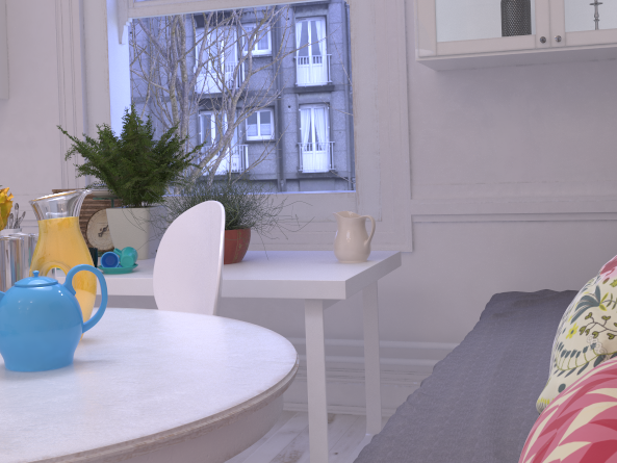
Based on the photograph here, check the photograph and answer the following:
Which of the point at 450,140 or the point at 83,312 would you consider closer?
the point at 83,312

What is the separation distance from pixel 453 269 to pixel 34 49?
1.93m

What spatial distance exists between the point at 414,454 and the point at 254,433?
0.97ft

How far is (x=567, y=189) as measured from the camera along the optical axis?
3.20 m

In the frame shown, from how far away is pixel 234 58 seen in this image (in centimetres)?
705

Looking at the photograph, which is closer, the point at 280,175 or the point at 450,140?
the point at 450,140

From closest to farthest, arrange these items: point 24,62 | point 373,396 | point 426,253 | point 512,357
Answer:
point 512,357, point 373,396, point 426,253, point 24,62

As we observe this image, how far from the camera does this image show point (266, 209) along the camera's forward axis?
11.7 feet

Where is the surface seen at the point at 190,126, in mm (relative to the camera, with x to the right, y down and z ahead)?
(-926, -828, 7199)

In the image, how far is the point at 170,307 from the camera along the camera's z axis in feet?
7.69

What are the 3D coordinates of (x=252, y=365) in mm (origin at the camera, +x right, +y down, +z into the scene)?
(-85, 200, 1395)

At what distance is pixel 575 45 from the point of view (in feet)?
9.12

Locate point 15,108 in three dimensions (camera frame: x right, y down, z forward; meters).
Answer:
(-1.24, -0.52, 3.82)

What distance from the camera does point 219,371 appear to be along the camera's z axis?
136cm

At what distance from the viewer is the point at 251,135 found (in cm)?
706

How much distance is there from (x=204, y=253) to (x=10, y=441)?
1232 millimetres

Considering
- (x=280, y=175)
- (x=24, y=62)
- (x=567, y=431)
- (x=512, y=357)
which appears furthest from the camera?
(x=280, y=175)

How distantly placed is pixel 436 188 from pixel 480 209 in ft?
0.56

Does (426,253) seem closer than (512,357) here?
No

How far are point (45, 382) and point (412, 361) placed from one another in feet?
7.13

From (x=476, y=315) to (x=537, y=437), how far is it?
2556 millimetres

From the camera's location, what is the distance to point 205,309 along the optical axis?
2244 mm

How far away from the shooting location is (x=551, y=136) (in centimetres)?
321
